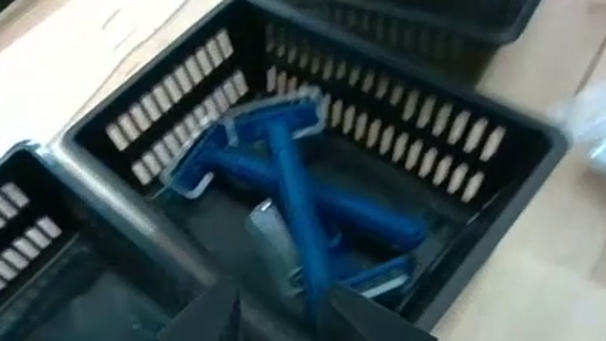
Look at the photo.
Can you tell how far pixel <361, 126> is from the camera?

Approx. 231 mm.

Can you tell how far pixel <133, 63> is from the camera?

Approx. 296 mm.

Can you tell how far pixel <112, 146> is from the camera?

Approx. 207 mm.

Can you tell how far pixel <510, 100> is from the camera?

Approx. 255 mm.

